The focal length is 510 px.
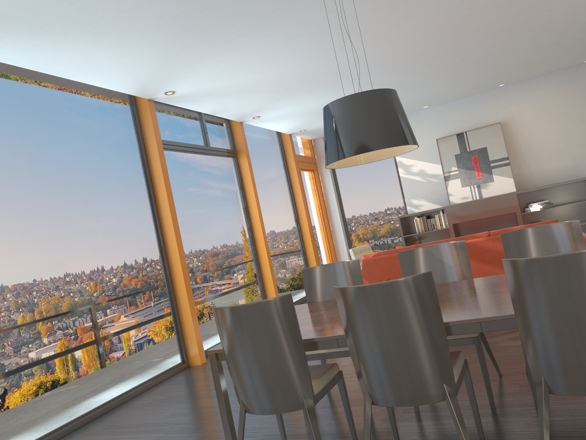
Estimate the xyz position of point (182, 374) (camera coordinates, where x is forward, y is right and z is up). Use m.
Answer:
(5.53, -1.20, -1.73)

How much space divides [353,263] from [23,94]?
10.9 ft

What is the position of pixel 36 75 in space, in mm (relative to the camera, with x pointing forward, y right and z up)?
(4772, -2414, 1317)

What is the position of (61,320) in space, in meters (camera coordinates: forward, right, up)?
(4.47, -2.04, -0.92)

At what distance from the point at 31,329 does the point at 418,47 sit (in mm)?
5133

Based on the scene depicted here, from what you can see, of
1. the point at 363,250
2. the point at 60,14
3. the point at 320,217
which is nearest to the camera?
the point at 60,14

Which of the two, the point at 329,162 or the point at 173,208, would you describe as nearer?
the point at 329,162

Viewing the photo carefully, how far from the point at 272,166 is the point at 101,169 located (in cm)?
428

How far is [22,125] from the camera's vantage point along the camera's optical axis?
4.52 m

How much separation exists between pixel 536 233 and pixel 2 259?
403cm

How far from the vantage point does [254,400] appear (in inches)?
102

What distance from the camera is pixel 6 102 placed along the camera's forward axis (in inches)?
174

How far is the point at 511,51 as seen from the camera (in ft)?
23.7

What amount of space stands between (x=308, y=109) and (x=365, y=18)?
3.26m

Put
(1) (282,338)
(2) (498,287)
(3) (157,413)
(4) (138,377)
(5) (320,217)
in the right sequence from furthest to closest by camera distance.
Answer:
(5) (320,217) > (4) (138,377) > (3) (157,413) > (2) (498,287) > (1) (282,338)

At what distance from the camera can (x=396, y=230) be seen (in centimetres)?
1057

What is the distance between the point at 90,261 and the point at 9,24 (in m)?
2.21

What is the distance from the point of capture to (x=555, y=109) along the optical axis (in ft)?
30.4

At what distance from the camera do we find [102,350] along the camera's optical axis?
4817 mm

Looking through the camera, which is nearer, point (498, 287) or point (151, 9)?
point (498, 287)

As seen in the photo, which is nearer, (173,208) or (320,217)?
(173,208)

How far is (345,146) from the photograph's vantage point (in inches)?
111

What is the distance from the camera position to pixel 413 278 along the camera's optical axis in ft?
7.25
